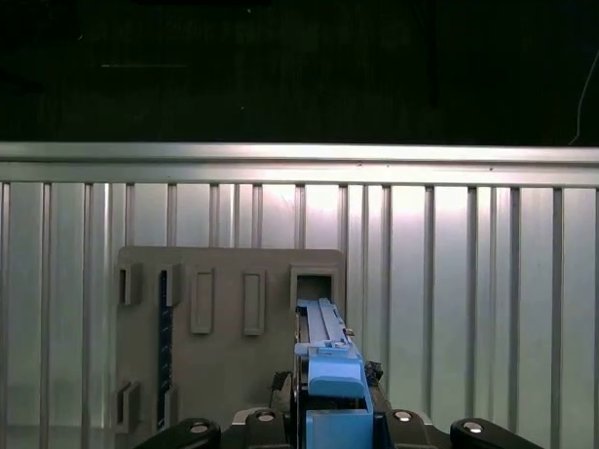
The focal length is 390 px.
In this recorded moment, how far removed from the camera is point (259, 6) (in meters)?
1.17

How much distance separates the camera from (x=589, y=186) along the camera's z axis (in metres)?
0.35

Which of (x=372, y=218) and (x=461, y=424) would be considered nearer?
(x=461, y=424)

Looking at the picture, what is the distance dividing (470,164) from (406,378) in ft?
0.68

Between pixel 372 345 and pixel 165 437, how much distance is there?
27.7 centimetres

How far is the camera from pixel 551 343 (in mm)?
351

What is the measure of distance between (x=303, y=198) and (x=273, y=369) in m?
0.16

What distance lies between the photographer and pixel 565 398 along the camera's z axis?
13.80 inches

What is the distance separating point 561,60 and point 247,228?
4.263ft

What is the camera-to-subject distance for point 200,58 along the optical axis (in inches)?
46.19

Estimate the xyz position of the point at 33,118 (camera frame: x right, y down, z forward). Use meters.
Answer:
(-0.817, -0.326, 1.178)

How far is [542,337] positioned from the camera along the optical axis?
0.35m

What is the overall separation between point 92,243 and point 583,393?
0.48 m

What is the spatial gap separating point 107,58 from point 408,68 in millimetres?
920

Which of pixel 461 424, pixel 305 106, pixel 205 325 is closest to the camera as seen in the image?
pixel 461 424

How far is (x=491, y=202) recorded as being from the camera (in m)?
0.35

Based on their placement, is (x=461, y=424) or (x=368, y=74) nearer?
(x=461, y=424)

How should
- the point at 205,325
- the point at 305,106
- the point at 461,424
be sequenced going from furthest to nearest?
1. the point at 305,106
2. the point at 205,325
3. the point at 461,424

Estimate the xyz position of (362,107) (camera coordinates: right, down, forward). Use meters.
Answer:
(0.191, -0.353, 1.168)

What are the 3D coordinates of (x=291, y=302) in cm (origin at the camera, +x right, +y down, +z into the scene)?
(-0.6, 6.3, 31.2)

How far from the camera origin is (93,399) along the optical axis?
35.4 centimetres

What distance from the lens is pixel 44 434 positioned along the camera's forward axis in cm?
35.3
